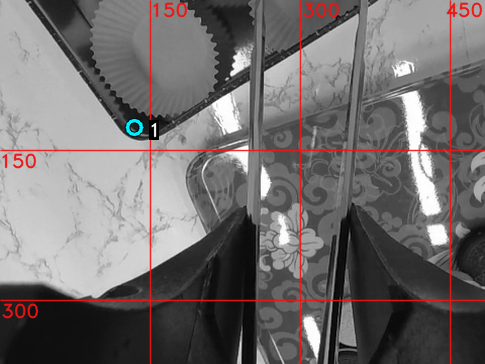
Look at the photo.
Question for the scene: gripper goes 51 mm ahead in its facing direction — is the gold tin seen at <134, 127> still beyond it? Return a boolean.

true

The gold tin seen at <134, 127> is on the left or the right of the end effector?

left

